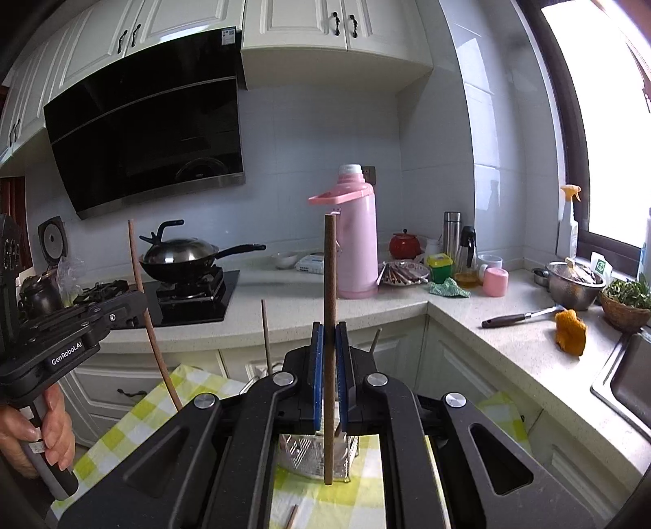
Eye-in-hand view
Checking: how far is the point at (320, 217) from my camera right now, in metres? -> 1.135 m
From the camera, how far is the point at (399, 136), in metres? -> 1.092 m
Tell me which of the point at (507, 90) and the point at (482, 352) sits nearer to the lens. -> The point at (482, 352)
